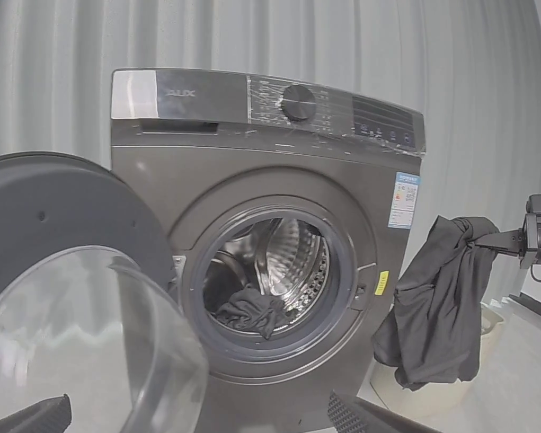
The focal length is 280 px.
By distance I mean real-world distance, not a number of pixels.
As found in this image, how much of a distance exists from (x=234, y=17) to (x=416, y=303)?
3.369 feet

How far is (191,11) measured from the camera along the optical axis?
0.82 meters

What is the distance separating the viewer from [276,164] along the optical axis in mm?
465

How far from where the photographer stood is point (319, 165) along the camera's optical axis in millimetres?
490

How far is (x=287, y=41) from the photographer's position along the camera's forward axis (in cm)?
97.6

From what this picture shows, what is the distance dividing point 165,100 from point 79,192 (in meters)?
0.24

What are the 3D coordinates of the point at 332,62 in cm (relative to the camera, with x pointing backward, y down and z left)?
(-105.0, -59.9, -26.3)

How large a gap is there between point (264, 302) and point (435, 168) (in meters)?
1.14

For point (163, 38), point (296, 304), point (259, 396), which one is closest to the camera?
point (259, 396)

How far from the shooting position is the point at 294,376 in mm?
578

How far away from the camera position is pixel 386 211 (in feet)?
1.83

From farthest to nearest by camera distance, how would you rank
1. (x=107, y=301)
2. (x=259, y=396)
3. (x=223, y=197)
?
(x=259, y=396) > (x=223, y=197) > (x=107, y=301)

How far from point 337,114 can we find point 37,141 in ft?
3.07

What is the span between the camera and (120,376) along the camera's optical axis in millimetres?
272

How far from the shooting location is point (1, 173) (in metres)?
0.13

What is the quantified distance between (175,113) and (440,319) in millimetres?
504

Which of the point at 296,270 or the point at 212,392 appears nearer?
the point at 212,392

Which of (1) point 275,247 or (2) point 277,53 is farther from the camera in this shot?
(2) point 277,53

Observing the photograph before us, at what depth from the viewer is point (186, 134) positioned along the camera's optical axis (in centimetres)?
41.0

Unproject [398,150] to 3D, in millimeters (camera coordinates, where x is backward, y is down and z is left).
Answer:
(-528, -128, -247)

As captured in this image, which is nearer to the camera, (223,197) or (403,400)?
(223,197)

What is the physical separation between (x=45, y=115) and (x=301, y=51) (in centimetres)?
93.1

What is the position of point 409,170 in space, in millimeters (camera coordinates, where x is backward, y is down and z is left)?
(-561, -98, -286)
